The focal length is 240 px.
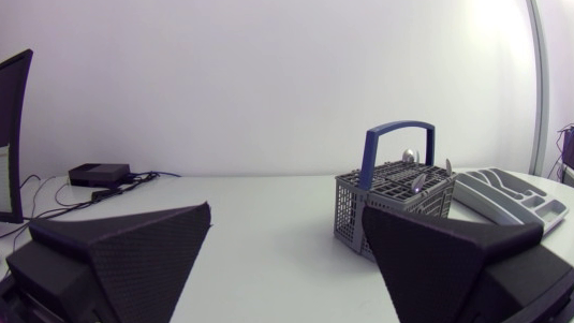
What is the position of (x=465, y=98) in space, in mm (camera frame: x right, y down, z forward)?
(733, -249, 779)

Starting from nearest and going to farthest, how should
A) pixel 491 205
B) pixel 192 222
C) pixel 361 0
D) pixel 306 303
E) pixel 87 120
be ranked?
1. pixel 192 222
2. pixel 306 303
3. pixel 491 205
4. pixel 361 0
5. pixel 87 120

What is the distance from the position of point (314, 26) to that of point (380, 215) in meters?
0.759

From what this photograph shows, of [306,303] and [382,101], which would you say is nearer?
[306,303]

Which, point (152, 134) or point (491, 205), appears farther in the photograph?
point (152, 134)

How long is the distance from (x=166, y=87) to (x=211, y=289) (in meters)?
0.668

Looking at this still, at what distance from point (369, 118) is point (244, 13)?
0.546m

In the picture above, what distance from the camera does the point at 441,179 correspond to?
0.371 meters

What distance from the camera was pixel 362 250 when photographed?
1.211 feet

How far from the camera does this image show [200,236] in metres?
0.093

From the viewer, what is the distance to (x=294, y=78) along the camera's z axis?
737 millimetres

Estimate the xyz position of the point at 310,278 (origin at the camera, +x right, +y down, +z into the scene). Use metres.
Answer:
(0.035, 0.172, 0.328)

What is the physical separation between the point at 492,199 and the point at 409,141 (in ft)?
1.329

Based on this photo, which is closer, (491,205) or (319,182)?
(491,205)

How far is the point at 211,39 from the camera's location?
2.251ft

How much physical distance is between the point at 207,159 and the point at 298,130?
1.051 ft

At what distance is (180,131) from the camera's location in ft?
2.493

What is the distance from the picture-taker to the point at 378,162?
2.714 ft

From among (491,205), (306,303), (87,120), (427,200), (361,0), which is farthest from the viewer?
(87,120)

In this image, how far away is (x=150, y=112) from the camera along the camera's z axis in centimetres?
73.5

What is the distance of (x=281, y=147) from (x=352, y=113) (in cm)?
26.1

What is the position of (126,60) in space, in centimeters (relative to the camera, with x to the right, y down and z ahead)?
(-57.9, -35.3, 67.8)

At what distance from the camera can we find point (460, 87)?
2.515ft
